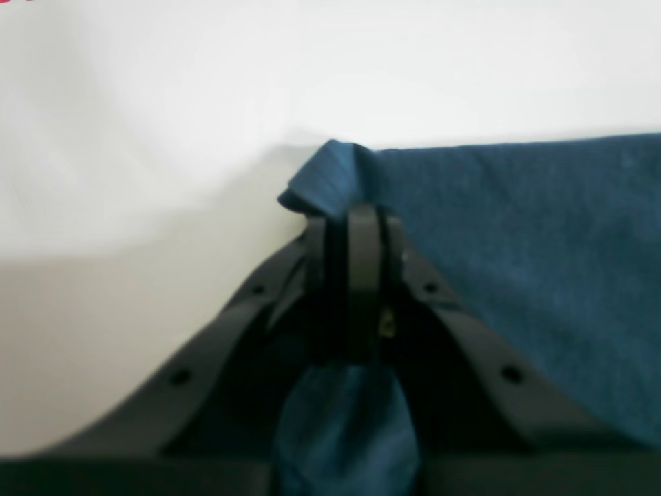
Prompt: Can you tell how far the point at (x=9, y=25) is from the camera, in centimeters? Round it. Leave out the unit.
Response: 16

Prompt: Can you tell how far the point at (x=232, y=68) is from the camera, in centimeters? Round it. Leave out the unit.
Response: 14

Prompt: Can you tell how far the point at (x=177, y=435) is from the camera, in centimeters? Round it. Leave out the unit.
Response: 5

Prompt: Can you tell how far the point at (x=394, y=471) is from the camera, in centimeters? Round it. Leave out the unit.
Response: 12

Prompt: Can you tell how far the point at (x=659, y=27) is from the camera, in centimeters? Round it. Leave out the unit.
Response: 12

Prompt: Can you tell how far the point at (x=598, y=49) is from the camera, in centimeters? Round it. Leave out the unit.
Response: 12

